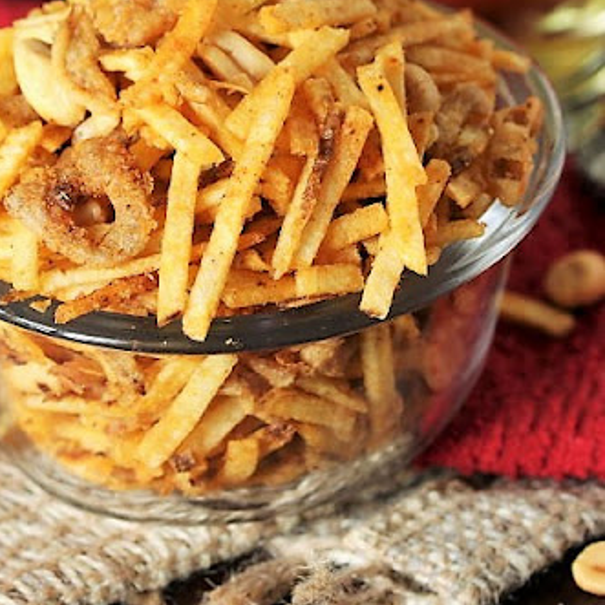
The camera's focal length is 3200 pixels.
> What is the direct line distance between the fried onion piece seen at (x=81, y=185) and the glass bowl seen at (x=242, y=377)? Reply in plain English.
The estimated distance from the glass bowl seen at (x=242, y=377) to the fried onion piece seen at (x=81, y=185) is 42mm.
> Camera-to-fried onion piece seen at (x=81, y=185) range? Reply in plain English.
The camera sees the fried onion piece seen at (x=81, y=185) at a depth of 509mm.
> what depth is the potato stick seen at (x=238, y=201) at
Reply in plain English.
Measured from the camera, the potato stick seen at (x=238, y=201) is 499mm away.
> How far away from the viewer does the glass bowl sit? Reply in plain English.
The glass bowl lies at roughly 520mm from the camera.
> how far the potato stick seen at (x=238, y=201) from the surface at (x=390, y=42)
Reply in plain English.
Taking depth into account, the potato stick seen at (x=238, y=201) and the surface at (x=390, y=42) are 49mm apart.
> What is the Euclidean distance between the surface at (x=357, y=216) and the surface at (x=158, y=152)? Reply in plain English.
The segment joining the surface at (x=357, y=216) and the surface at (x=158, y=152) has a length of 34mm.
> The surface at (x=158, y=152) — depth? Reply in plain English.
The range from the camera to the surface at (x=158, y=152) is 514mm.
